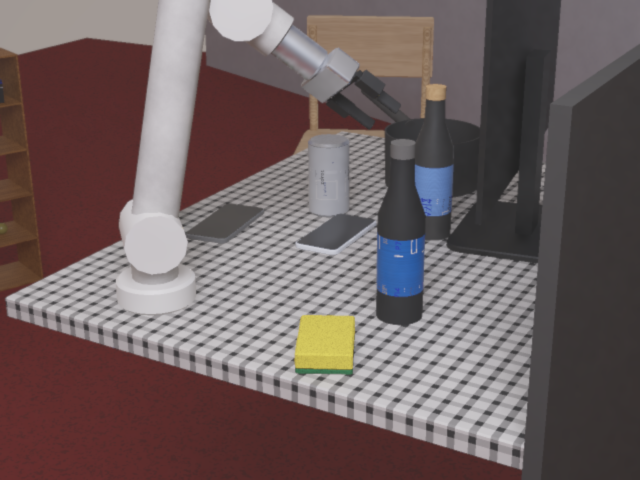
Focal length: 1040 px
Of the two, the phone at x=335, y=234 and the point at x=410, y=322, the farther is the phone at x=335, y=234.
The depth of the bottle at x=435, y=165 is 5 feet.
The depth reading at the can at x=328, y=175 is 5 feet.
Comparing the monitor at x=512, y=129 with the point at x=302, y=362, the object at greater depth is the monitor at x=512, y=129.
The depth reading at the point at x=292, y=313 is 4 feet.
